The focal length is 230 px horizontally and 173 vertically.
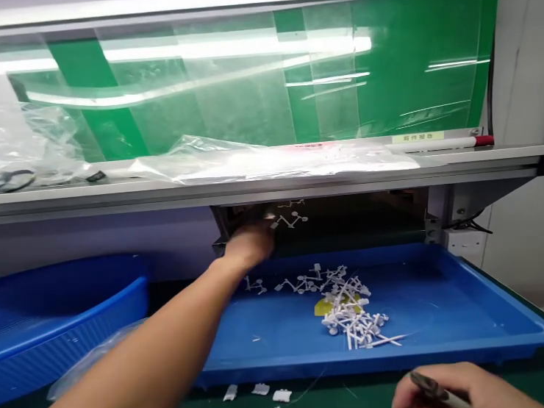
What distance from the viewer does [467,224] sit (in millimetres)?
508

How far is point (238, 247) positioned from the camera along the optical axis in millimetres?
389

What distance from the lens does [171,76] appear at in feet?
1.664

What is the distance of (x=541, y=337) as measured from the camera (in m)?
0.223

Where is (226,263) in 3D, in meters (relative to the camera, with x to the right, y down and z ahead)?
(-0.062, 0.112, 0.344)

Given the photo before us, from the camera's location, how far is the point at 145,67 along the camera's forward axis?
1.652ft

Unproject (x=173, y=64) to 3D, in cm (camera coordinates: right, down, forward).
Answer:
(-16.9, -33.0, 50.0)

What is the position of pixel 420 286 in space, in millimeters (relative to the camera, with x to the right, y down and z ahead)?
(348, 260, 474)

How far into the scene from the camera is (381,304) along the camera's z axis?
16.95 inches

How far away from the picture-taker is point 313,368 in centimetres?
28.9

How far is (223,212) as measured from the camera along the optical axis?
2.306ft

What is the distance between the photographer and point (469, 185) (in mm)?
466
